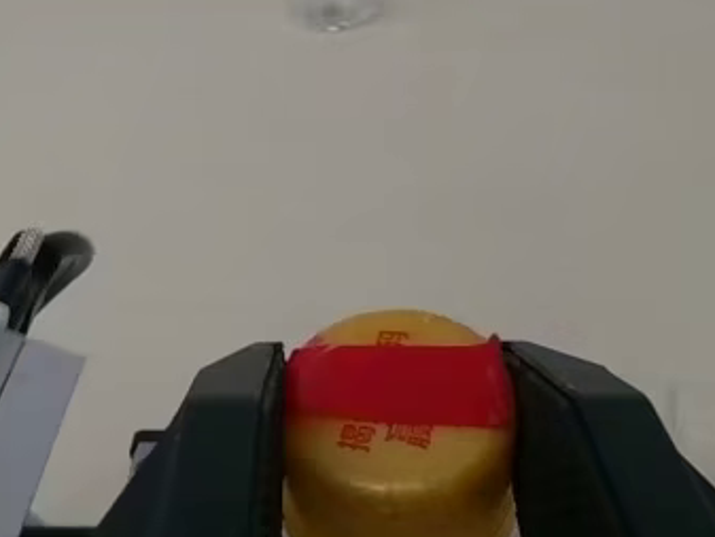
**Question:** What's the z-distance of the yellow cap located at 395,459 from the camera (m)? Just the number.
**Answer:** 0.087

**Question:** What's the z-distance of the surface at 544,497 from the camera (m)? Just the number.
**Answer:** 0.085

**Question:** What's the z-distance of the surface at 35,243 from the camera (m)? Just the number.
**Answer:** 0.145

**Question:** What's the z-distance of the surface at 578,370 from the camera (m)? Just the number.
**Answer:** 0.090

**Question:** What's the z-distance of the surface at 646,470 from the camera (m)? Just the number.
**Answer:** 0.071

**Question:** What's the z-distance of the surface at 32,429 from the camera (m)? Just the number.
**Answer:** 0.110

